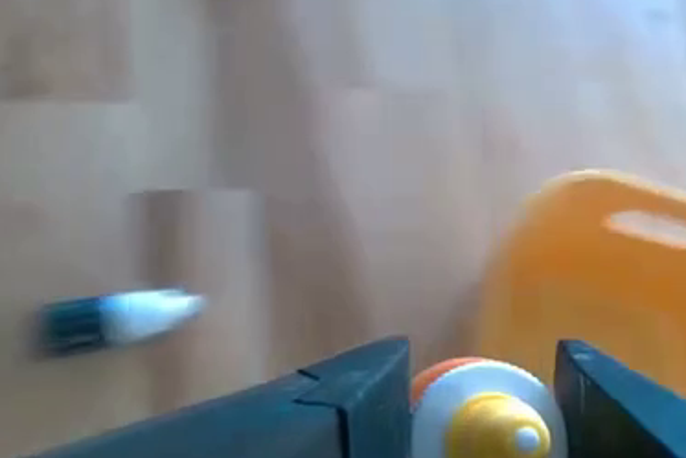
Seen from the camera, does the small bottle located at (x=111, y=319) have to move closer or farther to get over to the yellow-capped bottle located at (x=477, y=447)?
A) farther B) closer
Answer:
B
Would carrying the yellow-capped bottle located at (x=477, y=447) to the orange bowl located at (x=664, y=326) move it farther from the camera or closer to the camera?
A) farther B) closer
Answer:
A
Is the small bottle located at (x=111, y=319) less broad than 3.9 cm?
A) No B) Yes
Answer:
B
